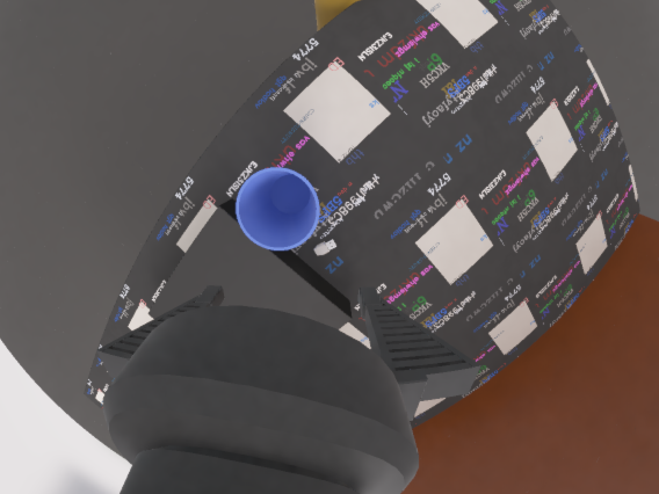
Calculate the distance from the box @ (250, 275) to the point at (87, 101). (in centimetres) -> around 143.8 centimetres
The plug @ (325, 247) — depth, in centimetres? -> around 36.8 centimetres
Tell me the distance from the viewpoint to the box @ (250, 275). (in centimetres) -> around 33.7 centimetres
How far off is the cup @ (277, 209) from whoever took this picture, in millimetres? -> around 354 millimetres
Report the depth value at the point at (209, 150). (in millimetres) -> around 329 millimetres
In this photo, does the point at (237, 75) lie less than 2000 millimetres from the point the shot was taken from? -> yes
